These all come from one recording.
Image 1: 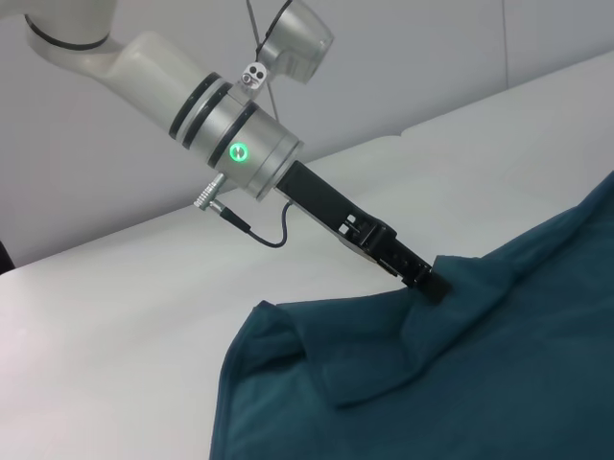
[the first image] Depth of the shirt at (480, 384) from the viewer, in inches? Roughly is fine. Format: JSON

{"estimate_in": 16}

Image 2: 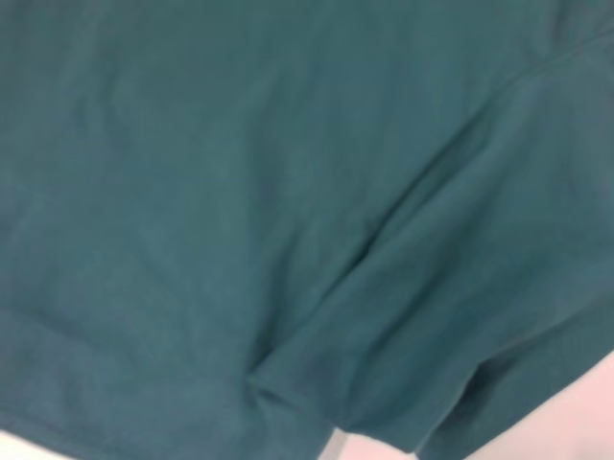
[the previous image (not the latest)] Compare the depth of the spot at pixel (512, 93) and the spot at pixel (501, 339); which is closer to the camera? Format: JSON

{"estimate": "spot at pixel (501, 339)"}

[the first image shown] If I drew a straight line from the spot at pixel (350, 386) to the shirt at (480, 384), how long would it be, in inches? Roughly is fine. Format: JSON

{"estimate_in": 4}

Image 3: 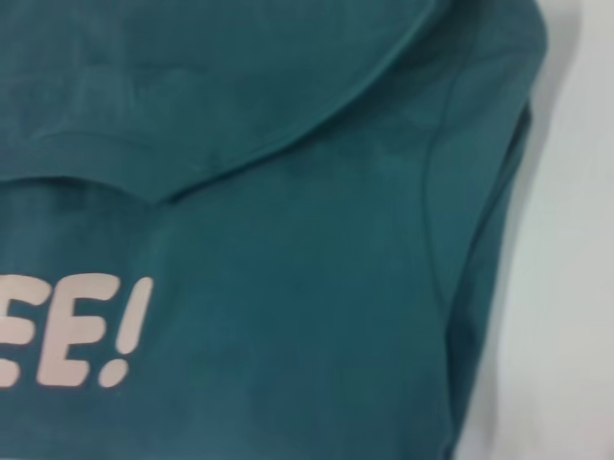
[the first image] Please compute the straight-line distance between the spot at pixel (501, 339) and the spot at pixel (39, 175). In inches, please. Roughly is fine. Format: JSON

{"estimate_in": 23}

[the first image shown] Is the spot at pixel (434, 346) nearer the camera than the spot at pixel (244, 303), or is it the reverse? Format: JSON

{"estimate": "spot at pixel (434, 346)"}

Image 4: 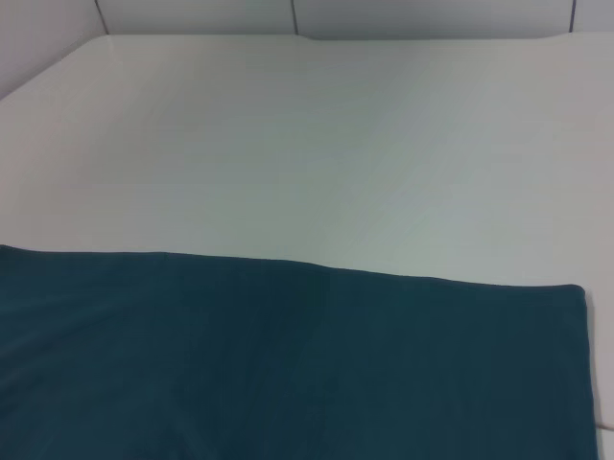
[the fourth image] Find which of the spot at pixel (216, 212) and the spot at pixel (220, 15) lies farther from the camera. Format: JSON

{"estimate": "spot at pixel (220, 15)"}

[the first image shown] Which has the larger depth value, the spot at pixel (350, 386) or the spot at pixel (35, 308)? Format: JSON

{"estimate": "spot at pixel (35, 308)"}

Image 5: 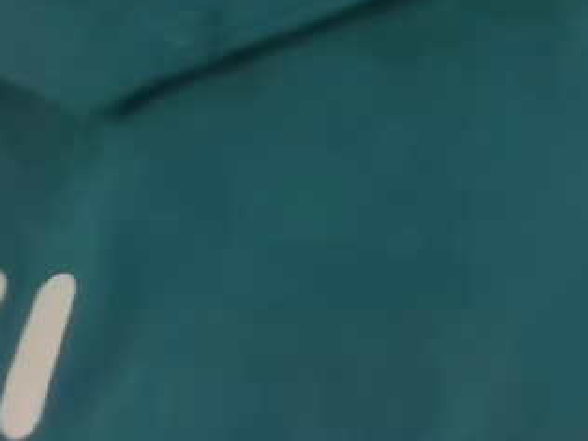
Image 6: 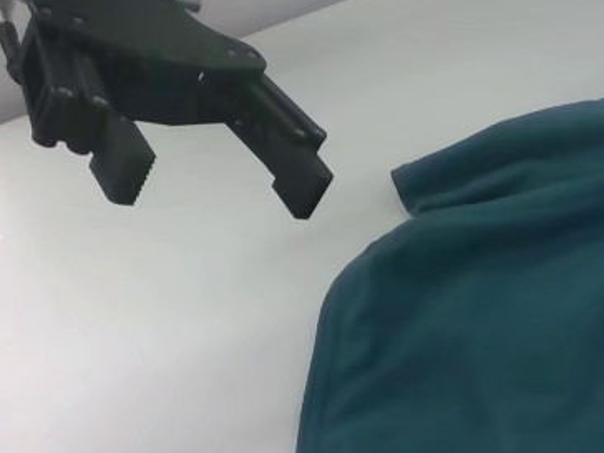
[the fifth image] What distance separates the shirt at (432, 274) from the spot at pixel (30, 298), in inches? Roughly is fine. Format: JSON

{"estimate_in": 4}

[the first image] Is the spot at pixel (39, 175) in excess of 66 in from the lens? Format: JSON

{"estimate": false}

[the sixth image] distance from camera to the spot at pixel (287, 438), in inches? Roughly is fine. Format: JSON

{"estimate_in": 18}

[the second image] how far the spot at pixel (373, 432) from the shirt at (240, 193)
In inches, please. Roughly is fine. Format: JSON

{"estimate_in": 4}

